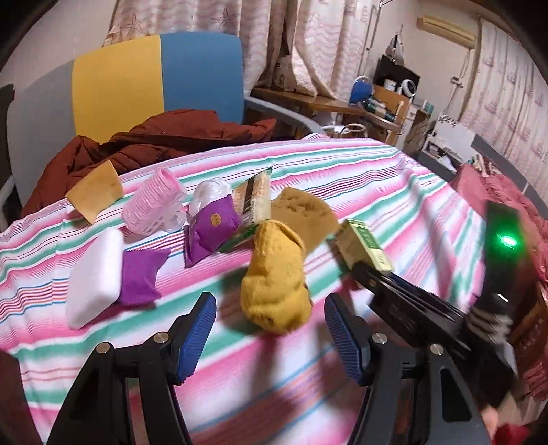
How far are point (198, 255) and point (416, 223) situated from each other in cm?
33.9

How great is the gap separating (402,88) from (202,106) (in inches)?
84.74

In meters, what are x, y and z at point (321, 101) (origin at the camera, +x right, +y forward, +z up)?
(0.257, 0.984, 0.654)

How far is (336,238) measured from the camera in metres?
0.236

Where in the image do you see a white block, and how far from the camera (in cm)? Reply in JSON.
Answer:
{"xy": [95, 277], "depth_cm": 10.2}

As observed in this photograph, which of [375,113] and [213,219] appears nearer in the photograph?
[213,219]

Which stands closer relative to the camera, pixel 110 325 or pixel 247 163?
pixel 110 325

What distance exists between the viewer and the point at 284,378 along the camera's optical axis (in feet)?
0.401

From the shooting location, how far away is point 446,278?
0.201m

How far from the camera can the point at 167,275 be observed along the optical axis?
173mm

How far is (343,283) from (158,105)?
0.877 m

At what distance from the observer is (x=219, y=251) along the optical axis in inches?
7.97

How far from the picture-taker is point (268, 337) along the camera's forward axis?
146 mm

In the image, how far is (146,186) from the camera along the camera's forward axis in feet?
0.566

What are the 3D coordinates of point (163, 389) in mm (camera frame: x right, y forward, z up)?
(-35, 43, -51)

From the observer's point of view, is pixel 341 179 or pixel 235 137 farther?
pixel 235 137

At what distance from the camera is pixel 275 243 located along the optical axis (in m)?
0.138

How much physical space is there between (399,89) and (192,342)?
2.607 m
